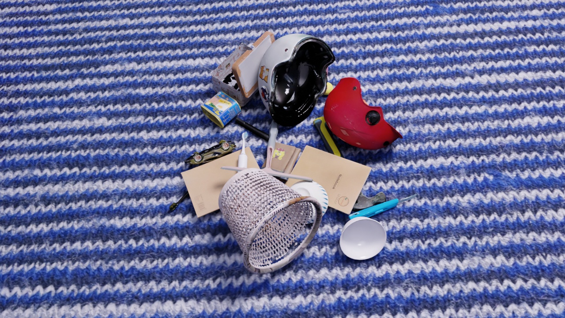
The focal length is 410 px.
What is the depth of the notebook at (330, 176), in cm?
112.6
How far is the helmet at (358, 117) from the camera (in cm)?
114.9
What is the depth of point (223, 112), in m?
1.234
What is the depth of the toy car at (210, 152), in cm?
119.1
